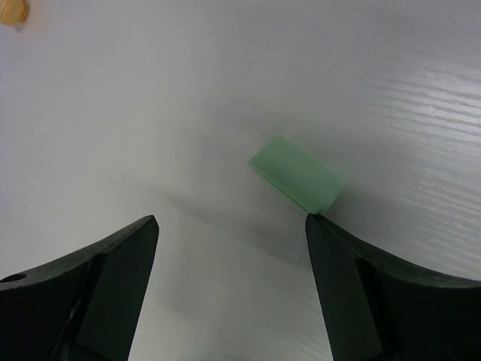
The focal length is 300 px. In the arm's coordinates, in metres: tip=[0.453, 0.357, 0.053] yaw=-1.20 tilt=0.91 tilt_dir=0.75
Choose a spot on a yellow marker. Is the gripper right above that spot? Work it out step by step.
Yellow marker: at (16, 16)
Spot straight below the gripper: (244, 216)
Offset right in the image ≈ -0.176 m
Offset up in the image ≈ 0.140 m
Image right, in the arm's axes = (cos(yaw), sin(yaw)) = (cos(-1.20), sin(-1.20)) = (0.362, -0.932)
Image up, in the arm's axes = (-sin(yaw), cos(yaw)) = (0.932, 0.362)
Move = offset right × image right + offset up × image up = -0.176 × (0.362, -0.932) + 0.140 × (0.932, 0.362) = (0.067, 0.215) m
Target = tip + move = (0.453, 0.357) + (0.067, 0.215) = (0.520, 0.572) m
Length of the move = √(0.067² + 0.215²) = 0.225 m
Lined up (within 0.02 m)? 0.225 ≥ 0.02, so no
